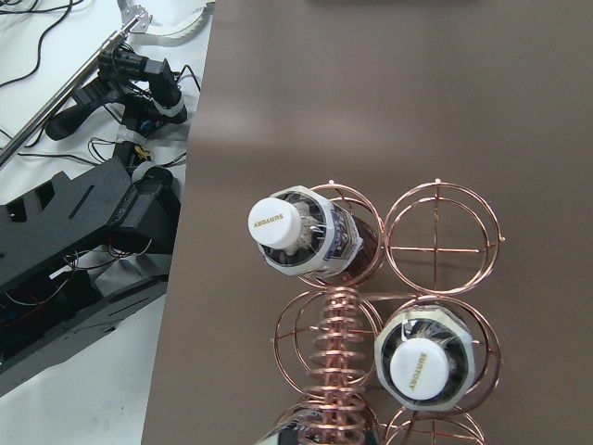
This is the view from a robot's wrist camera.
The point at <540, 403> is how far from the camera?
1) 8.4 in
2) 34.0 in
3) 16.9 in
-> 3
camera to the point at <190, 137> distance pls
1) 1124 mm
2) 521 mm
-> 2
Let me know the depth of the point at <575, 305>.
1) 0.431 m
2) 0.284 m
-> 1
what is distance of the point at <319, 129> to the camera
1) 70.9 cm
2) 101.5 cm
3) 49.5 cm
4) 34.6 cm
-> 3
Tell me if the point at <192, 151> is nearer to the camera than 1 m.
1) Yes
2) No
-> 1
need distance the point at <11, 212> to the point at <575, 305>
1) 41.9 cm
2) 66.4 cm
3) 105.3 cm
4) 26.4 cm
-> 2
